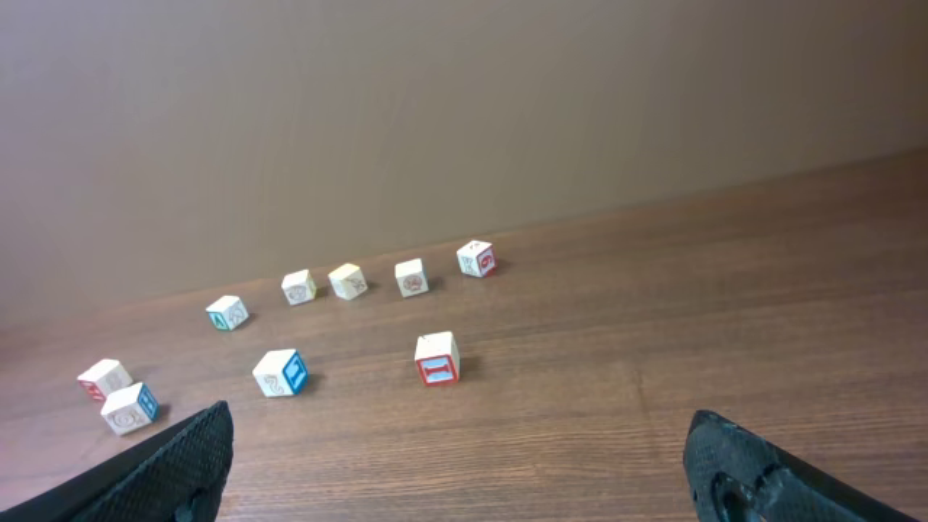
The gripper needs to line up with the red-faced cube @ column 437, row 360; what side-to-side move does that take? In millimeters, please.
Left by 20 millimetres.

If the gripper moves 400 millimetres in the direction it points, is it still short of the blue-faced cube @ column 279, row 373, or not?
[A] No [B] Yes
[A]

How far does the arm still need to advance before the fingertips are even with the red-faced cube @ column 437, row 360?
[A] 238 millimetres [B] 428 millimetres
[A]

Check: the blue-faced cube @ column 279, row 373 lies to the left of the end effector?
[A] Yes [B] No
[A]

